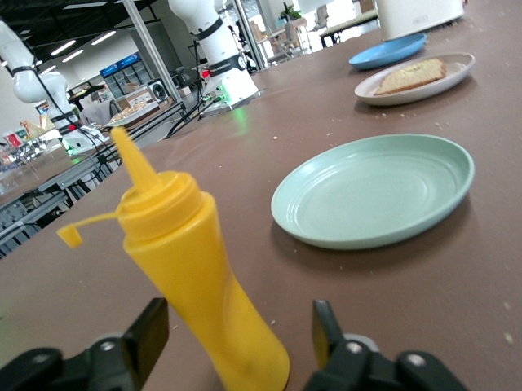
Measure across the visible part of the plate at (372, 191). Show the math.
True size ≈ 18.6 cm
Opposite edges: (273, 217), (474, 167)
Size in pixels = √((474 − 273)² + (217 − 167)²) = 207 px
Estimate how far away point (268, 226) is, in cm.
36.5
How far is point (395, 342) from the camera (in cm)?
19.7
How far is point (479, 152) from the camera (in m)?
0.334
